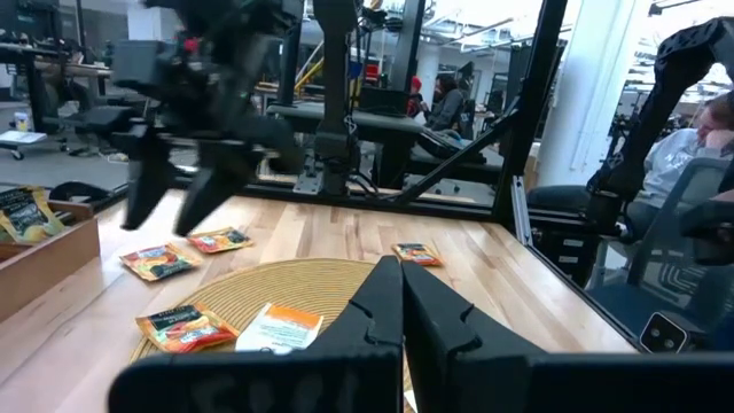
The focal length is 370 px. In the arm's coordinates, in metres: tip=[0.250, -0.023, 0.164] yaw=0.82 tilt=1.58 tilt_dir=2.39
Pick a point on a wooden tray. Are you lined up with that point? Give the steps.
Wooden tray: pixel (37, 264)
Spot straight below the gripper: below the image
Error right in the image ≈ -0.324 m
Error up in the image ≈ 0.228 m
Image right, in the arm's axes = (cos(yaw), sin(yaw)) = (cos(0.82), sin(0.82)) = (0.682, 0.731)
Image up, in the arm's axes = (-sin(yaw), cos(yaw)) = (-0.731, 0.682)
Move = error right · image right + error up · image up = -0.324 · (0.682, 0.731) + 0.228 · (-0.731, 0.682) = (-0.388, -0.081) m
Goal = tip + move = (0.250, -0.023) + (-0.388, -0.081) = (-0.138, -0.104) m
Length of the move = √((-0.388)² + (-0.081)²) = 0.396 m
Lined up (within 0.02 m)? 0.396 ≥ 0.02, so no
